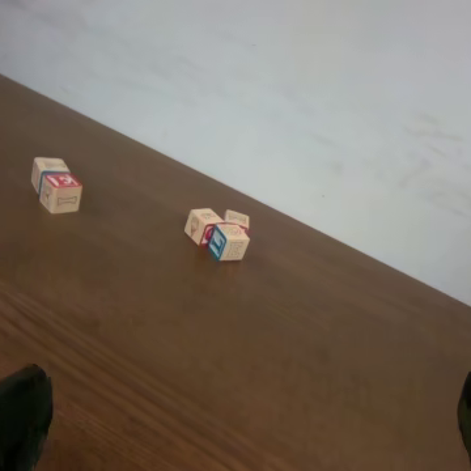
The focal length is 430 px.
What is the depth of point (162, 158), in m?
0.661
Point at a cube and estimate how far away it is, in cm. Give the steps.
Pixel: (203, 217)
Edges: (191, 238), (211, 210)
Span in pixels = sqrt((211 - 191)**2 + (238 - 210)**2) = 34 px
True span ~ 4.1 cm
Depth = focal length * true span / span in pixels = 430 * 4.1 / 34 = 51.9 cm
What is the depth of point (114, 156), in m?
0.606
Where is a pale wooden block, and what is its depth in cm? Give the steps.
Pixel: (229, 240)
Edges: (222, 261), (235, 224)
Span in pixels = sqrt((235 - 222)**2 + (261 - 224)**2) = 39 px
True span ~ 4.4 cm
Depth = focal length * true span / span in pixels = 430 * 4.4 / 39 = 48.5 cm
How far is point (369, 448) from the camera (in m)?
0.321
